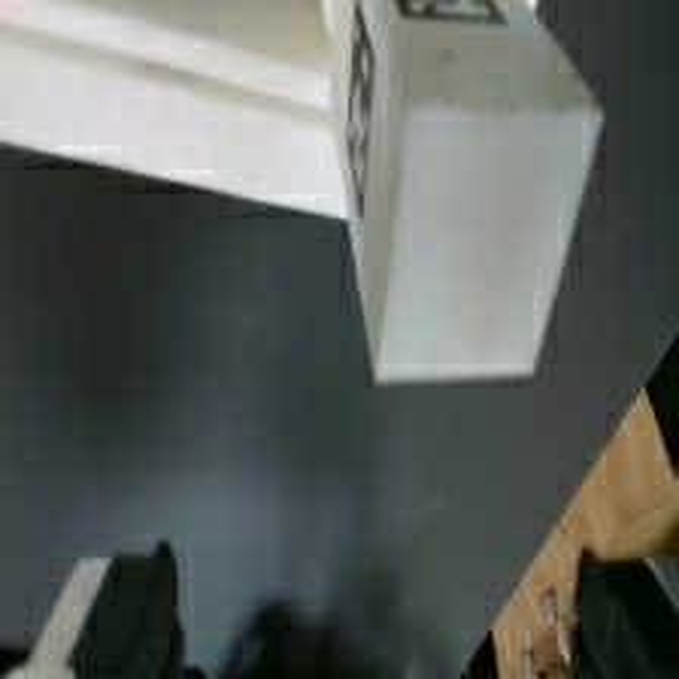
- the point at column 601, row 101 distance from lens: 7.4 inches.
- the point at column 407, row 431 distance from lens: 10.9 inches.
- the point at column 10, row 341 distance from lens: 8.8 inches.
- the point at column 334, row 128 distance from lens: 5.1 inches.
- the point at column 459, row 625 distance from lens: 15.9 inches.
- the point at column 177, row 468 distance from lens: 10.9 inches.
